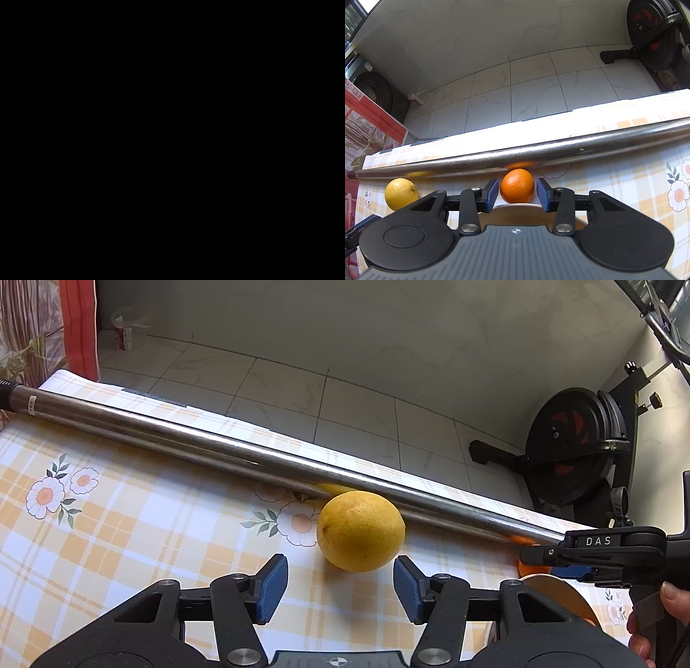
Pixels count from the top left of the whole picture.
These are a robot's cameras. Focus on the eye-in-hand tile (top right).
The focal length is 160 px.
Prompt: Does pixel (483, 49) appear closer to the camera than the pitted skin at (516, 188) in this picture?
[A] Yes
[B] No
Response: B

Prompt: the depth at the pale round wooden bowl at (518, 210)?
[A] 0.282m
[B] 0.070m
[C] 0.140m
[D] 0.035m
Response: C

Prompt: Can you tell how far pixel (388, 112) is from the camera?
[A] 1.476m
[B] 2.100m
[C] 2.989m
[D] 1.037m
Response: D

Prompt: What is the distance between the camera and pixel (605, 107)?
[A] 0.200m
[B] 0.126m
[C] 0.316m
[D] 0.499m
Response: A

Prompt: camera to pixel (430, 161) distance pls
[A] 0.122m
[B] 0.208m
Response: B

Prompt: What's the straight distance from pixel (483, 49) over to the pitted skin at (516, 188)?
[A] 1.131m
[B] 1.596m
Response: A

